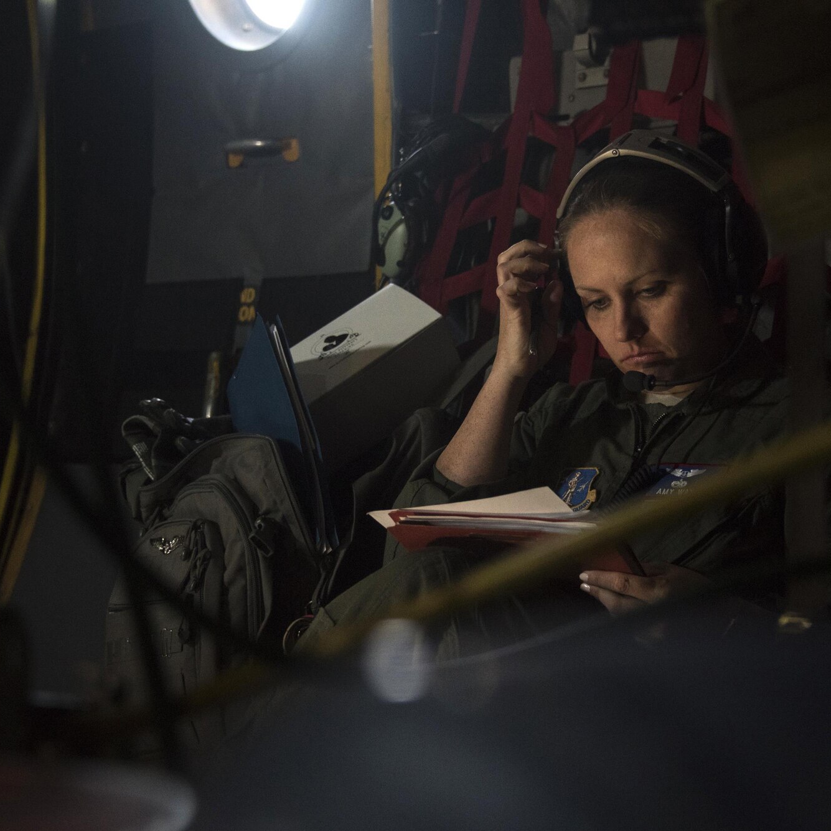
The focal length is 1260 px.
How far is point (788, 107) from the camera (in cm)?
82.2
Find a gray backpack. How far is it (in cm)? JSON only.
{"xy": [208, 556], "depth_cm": 159.4}
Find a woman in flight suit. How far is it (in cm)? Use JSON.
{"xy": [635, 414], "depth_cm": 161.0}
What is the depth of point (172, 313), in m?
2.456
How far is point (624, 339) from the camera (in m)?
1.590
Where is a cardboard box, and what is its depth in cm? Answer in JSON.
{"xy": [371, 370], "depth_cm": 182.7}
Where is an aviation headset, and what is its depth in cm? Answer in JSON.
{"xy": [723, 224], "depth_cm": 152.5}
